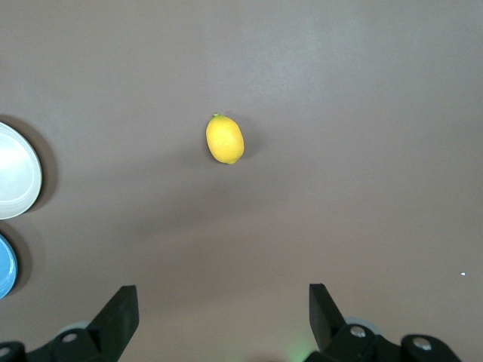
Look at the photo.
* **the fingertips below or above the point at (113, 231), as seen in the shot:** below
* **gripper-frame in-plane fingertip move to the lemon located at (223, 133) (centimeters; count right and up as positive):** (-1.9, 10.2)
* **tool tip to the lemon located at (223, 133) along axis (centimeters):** 33.9
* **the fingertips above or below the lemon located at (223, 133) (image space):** below
